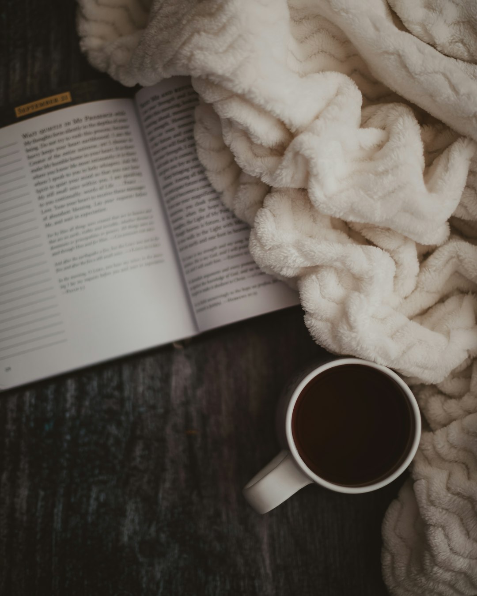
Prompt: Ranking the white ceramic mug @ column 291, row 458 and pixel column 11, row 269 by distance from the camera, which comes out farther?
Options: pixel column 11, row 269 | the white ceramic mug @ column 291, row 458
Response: pixel column 11, row 269

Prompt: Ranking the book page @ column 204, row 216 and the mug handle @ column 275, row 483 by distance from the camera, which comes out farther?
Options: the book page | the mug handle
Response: the book page

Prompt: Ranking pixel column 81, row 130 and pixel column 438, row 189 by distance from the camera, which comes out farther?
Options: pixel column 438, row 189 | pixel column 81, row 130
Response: pixel column 81, row 130

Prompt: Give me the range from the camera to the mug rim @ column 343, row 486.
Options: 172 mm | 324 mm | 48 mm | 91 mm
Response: 324 mm

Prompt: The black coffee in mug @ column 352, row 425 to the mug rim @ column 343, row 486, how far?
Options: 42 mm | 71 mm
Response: 42 mm

